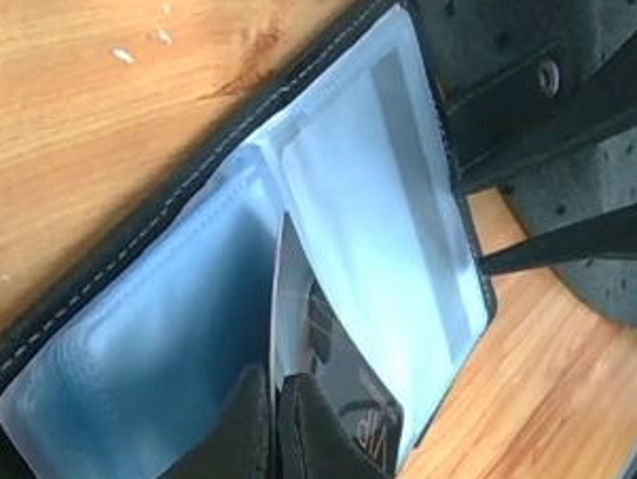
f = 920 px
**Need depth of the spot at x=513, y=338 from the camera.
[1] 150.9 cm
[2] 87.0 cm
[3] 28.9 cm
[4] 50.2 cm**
3

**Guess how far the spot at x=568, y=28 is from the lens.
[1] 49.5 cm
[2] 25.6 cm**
2

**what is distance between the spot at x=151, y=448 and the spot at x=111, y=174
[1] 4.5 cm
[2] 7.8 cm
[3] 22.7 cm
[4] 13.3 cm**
1

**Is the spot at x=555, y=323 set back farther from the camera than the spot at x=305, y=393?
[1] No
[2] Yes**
2

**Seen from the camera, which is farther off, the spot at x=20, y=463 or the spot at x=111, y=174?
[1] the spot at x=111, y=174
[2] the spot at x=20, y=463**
1

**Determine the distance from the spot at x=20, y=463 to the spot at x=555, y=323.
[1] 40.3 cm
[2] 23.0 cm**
2

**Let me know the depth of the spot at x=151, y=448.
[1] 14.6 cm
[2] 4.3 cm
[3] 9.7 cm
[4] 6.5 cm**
1

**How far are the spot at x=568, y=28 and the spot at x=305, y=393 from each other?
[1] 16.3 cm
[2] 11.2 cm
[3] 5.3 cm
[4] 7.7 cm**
1

